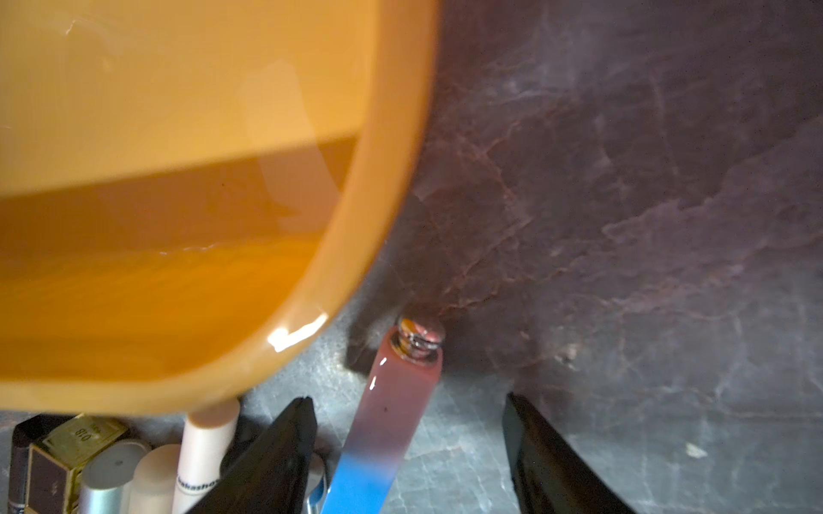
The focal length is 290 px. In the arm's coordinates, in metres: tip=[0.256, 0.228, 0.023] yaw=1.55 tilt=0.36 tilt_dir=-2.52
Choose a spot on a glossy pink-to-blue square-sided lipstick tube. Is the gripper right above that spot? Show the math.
Glossy pink-to-blue square-sided lipstick tube: at (392, 413)
Spot straight below the gripper: (407, 415)
Gap right in the picture ~ -0.004 m
Gap up in the picture ~ 0.004 m
Picture right, in the arm's axes = (cos(yaw), sin(yaw)) = (cos(1.55), sin(1.55)) = (0.021, 1.000)
Picture up, in the arm's axes = (-sin(yaw), cos(yaw)) = (-1.000, 0.021)
Move = gap right * picture right + gap up * picture up = -0.004 * (0.021, 1.000) + 0.004 * (-1.000, 0.021) = (-0.004, -0.004) m
New position = tip + move = (0.256, 0.228) + (-0.004, -0.004) = (0.252, 0.224) m
Length of the move = sqrt((-0.004)**2 + (-0.004)**2) = 0.006 m
Lined up (within 0.02 m)? 0.006 < 0.02, so yes
